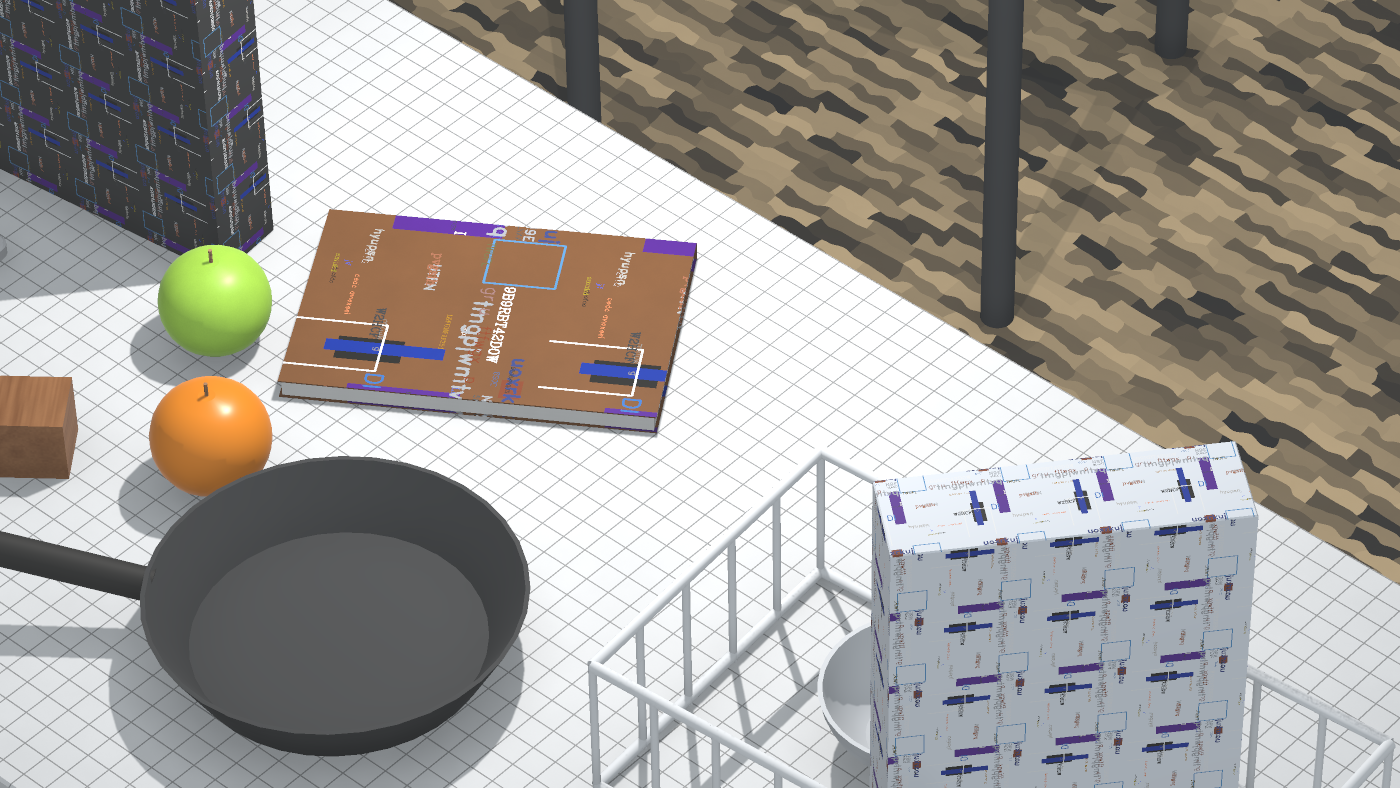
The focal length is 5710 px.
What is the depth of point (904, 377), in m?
3.703
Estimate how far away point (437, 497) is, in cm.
358.0
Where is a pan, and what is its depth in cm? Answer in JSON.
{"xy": [321, 600], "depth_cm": 355.8}
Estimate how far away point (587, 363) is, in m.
3.696
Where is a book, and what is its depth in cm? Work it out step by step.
Position in the image: (490, 321)
Endpoints: (301, 302), (678, 338)
Span in the image = √((678 - 301)² + (338 - 302)²) = 379 px
Actual span ≈ 25.0 cm
Distance from the camera = focal length · actual span / span in the image = 5710 · 25.0 / 379 = 376.6 cm
